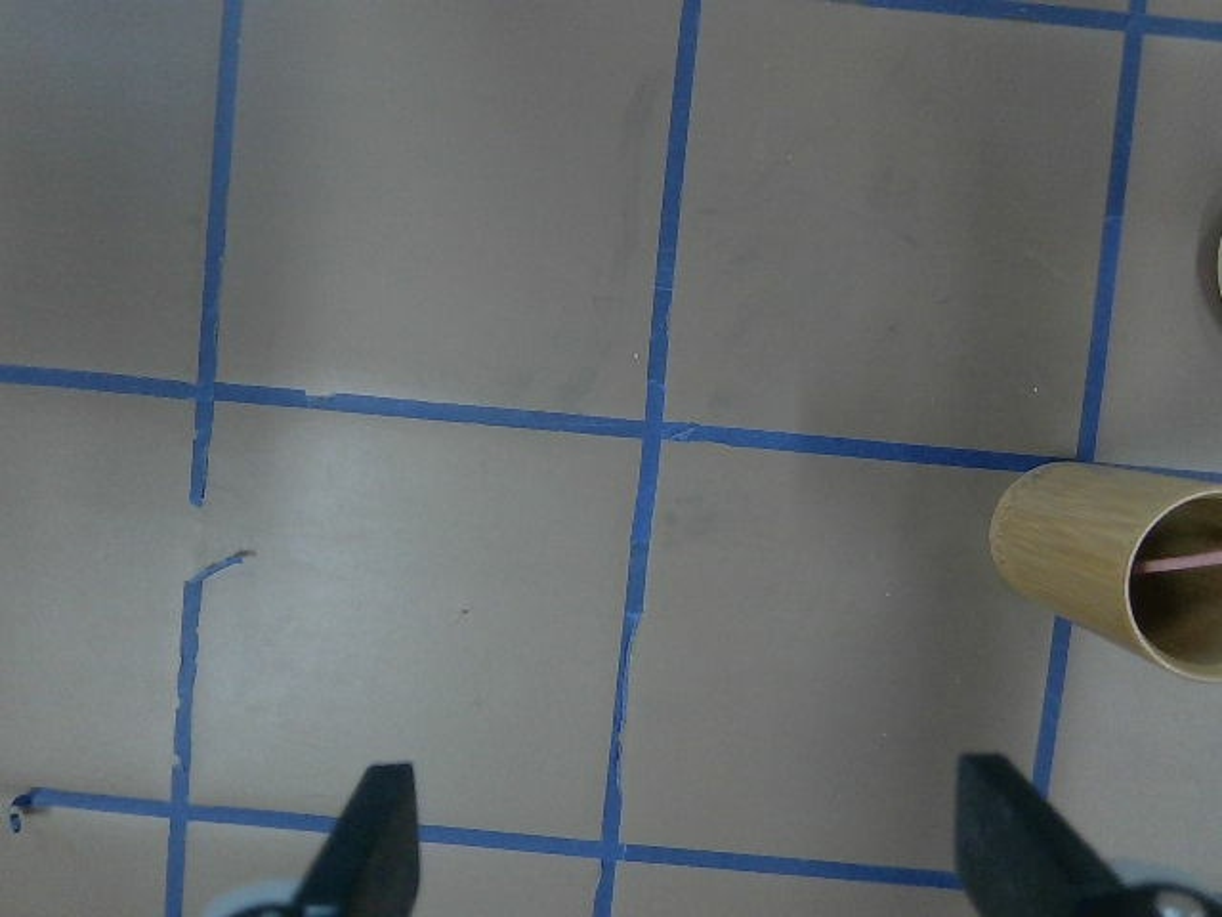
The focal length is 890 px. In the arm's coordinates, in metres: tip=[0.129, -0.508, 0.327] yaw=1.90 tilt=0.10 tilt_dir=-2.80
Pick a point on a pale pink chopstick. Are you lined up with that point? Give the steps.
Pale pink chopstick: pixel (1190, 562)
Spot straight below the gripper: (640, 559)
Error right in the image ≈ 0.248 m
Error up in the image ≈ 0.005 m
Image right, in the arm's axes = (cos(yaw), sin(yaw)) = (cos(1.90), sin(1.90)) = (-0.323, 0.946)
Image up, in the arm's axes = (-sin(yaw), cos(yaw)) = (-0.946, -0.323)
Move = error right * image right + error up * image up = 0.248 * (-0.323, 0.946) + 0.005 * (-0.946, -0.323) = (-0.085, 0.233) m
Goal = tip + move = (0.129, -0.508) + (-0.085, 0.233) = (0.044, -0.275) m
Length of the move = sqrt((-0.085)^2 + 0.233^2) = 0.248 m
Lined up (within 0.02 m)? 0.248 >= 0.02, so no
